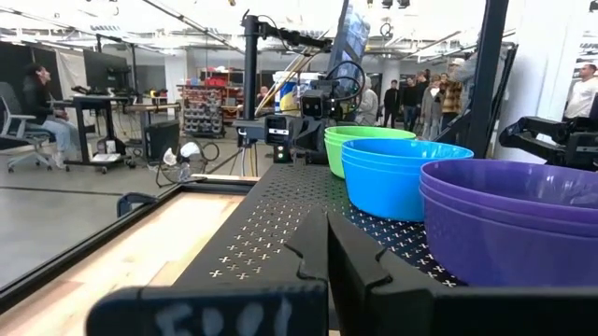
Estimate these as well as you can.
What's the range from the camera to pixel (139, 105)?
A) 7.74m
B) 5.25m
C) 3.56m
C) 3.56m
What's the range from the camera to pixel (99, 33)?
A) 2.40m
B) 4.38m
B) 4.38m
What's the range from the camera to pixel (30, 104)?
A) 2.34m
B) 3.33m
B) 3.33m
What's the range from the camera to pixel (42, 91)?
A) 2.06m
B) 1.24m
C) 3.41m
C) 3.41m
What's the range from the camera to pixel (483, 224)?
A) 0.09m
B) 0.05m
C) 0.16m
C) 0.16m
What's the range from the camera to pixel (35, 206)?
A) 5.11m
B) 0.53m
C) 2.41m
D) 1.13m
C) 2.41m
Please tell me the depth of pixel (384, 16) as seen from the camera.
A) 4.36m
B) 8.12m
A) 4.36m
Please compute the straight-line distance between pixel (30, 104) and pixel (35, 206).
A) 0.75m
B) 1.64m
B) 1.64m
